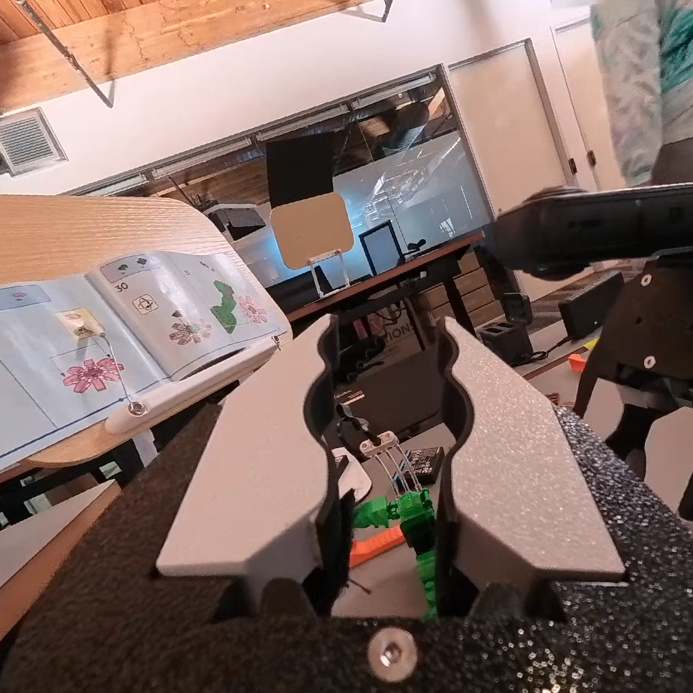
The scene depth at point <26, 152> is 3.521 meters.
The nearer to the camera, of the green stem at <413, 518> and the open instruction booklet at <77, 350>, is the green stem.
Point <604, 434> sits 0.191 meters from the camera.
In camera coordinates, point <411, 134> has a depth of 4.021 meters.
The camera is separated from point <166, 162> by 3.733 meters.
Out of point <499, 688> and point <124, 347>, the one further from the camera is point <124, 347>.
